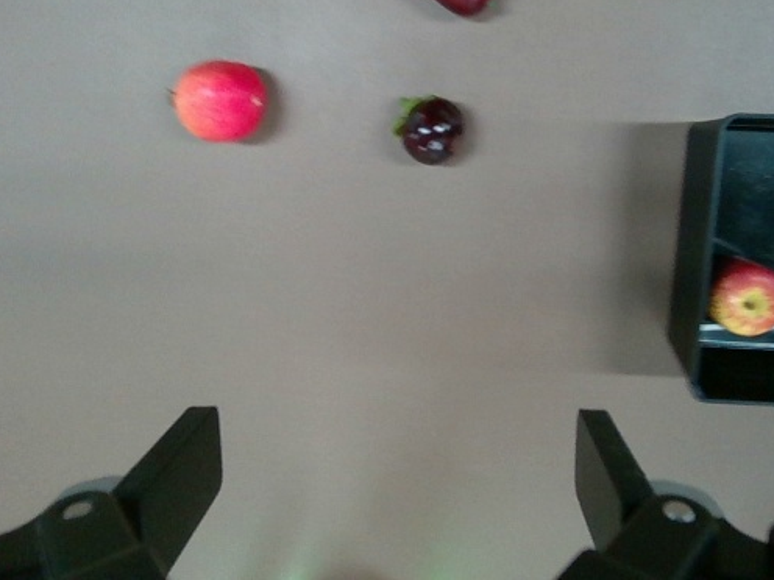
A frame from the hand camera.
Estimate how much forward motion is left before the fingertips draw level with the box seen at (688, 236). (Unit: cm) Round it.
38 centimeters.
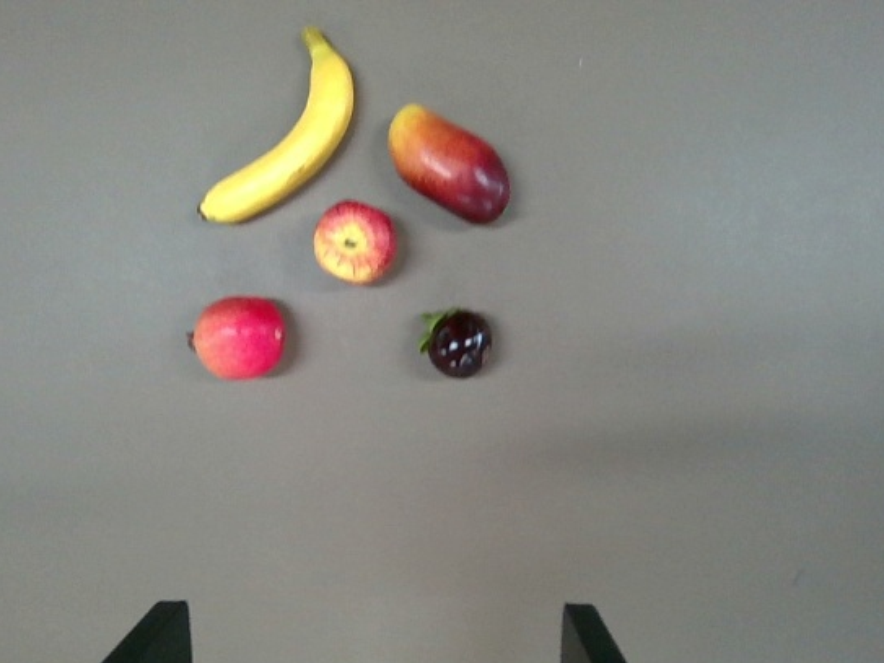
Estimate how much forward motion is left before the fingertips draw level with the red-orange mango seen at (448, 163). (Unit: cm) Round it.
37 centimeters.
